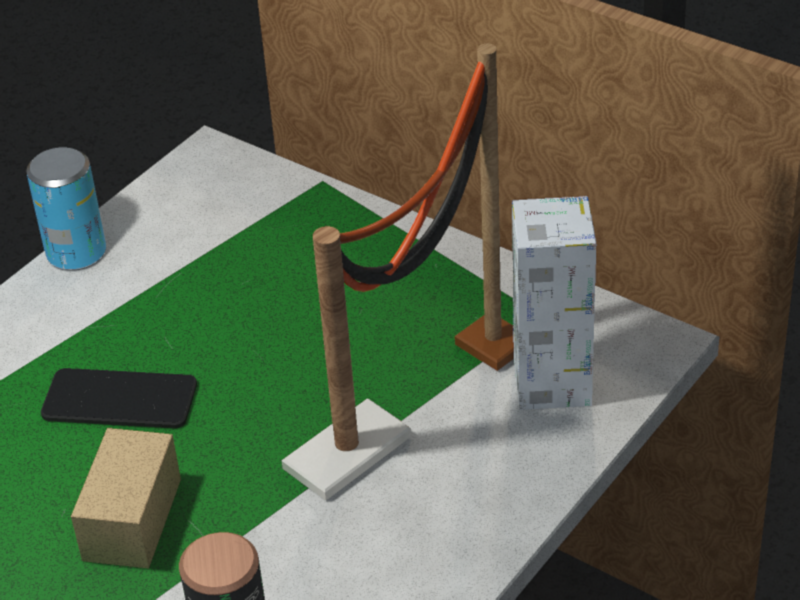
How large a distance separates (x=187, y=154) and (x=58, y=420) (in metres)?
0.44

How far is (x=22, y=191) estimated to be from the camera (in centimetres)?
313.8

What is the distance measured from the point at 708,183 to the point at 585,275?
30.9cm

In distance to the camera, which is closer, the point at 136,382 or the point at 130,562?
the point at 130,562

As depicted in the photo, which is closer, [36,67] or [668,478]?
[668,478]

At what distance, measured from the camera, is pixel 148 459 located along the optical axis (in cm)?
169.5

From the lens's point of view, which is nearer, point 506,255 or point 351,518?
point 351,518

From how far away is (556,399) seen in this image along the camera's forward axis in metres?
1.80

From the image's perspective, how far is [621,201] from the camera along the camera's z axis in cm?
203.4

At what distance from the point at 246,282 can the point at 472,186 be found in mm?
337

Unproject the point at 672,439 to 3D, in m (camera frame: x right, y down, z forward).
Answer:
(0.327, 0.167, 2.215)

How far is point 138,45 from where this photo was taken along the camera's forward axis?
11.335 feet

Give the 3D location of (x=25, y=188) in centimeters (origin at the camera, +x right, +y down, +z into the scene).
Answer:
(-63.7, -19.0, 314.3)

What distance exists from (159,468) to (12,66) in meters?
1.90

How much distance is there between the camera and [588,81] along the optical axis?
196.0 centimetres

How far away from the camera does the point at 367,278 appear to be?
165.6 cm

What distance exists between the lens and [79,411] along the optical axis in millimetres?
1824
